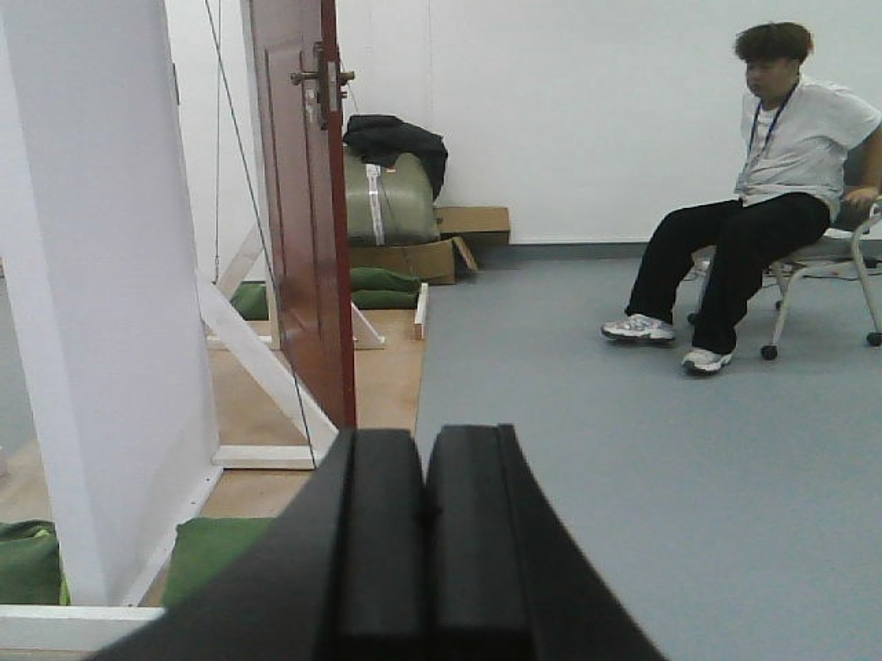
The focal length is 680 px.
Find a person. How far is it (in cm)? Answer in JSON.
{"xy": [786, 153], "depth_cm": 253.3}
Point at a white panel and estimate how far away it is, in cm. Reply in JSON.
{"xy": [97, 276], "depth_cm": 130.9}
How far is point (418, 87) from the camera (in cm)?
403.2
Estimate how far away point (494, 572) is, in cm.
8.0
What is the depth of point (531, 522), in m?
0.088
